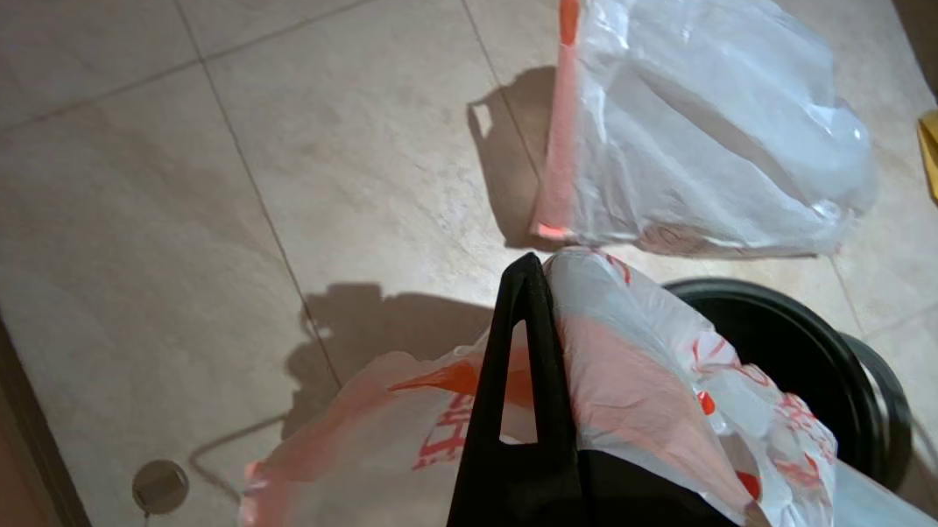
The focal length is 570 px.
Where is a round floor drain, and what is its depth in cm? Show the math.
Pixel: (159, 488)
Endpoints: (132, 487), (187, 487)
Span in pixels = 187 - 132 = 55 px
Actual span ~ 6.0 cm
Distance from the camera = focal length * actual span / span in pixels = 570 * 6.0 / 55 = 62.2 cm
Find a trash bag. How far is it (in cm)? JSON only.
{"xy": [712, 164], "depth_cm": 47.2}
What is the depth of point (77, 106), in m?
0.634
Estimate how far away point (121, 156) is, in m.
0.636
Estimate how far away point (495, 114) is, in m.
0.673
